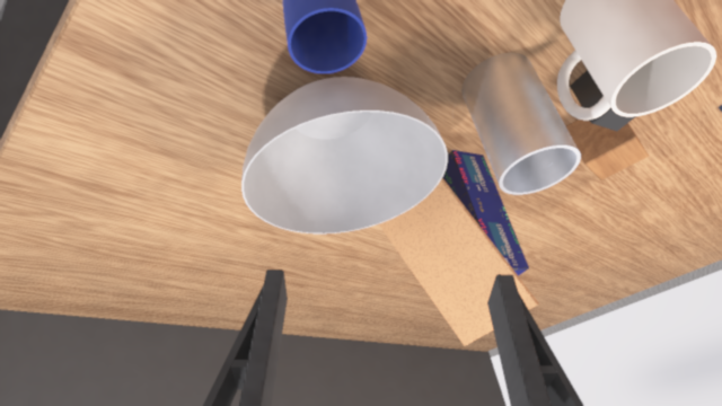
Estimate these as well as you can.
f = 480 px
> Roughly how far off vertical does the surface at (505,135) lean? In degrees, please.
0
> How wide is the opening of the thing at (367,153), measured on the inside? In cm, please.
17.4
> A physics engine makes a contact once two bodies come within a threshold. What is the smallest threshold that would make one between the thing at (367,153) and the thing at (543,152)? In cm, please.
4.2
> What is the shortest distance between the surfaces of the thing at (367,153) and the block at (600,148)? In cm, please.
20.1
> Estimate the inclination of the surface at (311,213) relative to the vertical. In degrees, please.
15
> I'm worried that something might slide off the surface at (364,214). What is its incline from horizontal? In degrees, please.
80
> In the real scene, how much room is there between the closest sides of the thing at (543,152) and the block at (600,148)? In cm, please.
6.8
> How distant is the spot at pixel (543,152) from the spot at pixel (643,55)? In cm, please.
13.1
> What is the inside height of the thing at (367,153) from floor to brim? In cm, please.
8.3
